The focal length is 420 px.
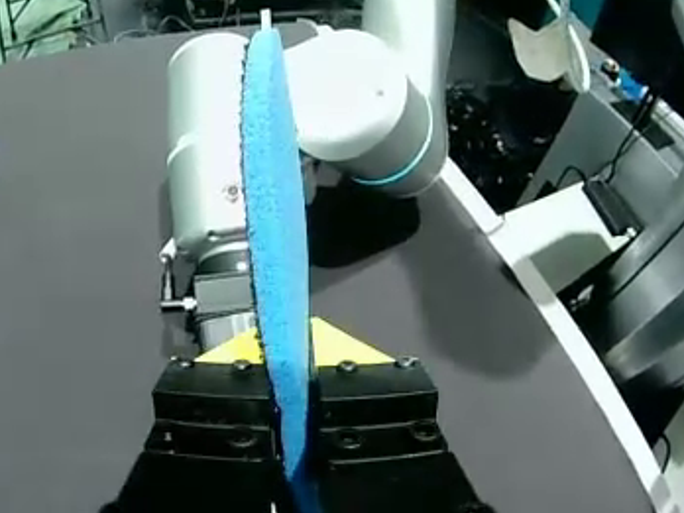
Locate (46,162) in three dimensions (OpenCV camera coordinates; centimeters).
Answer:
(-38.3, -10.4, 43.1)

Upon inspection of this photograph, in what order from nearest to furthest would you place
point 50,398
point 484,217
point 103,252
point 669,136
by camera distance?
point 50,398, point 103,252, point 484,217, point 669,136

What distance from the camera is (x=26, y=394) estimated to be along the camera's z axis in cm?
28.4

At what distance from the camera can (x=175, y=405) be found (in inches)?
3.15

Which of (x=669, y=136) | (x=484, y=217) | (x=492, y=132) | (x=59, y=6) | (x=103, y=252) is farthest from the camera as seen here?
(x=59, y=6)

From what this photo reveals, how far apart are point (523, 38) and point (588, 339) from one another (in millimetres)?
1659

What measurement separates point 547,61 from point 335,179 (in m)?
1.833

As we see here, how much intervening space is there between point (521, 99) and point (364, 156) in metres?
2.265

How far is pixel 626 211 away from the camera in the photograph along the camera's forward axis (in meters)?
0.927

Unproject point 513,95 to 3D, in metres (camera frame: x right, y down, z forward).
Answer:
(1.022, -0.890, 2.146)

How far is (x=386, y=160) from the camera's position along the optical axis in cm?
30.6

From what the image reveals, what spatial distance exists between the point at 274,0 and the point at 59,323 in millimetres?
2617

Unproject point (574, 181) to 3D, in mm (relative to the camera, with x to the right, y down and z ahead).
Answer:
(660, -178, 1032)

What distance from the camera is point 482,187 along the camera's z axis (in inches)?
59.56

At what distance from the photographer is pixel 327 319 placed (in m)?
0.402

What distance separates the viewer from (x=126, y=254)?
1.287 ft

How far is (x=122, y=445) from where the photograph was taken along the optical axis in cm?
29.0

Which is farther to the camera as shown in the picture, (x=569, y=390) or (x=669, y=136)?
(x=669, y=136)

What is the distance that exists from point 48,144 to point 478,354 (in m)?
0.589

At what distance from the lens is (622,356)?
63.0cm

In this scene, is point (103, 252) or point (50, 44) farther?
point (50, 44)

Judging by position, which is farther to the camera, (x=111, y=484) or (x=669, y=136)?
(x=669, y=136)

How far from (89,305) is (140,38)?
55.3 cm
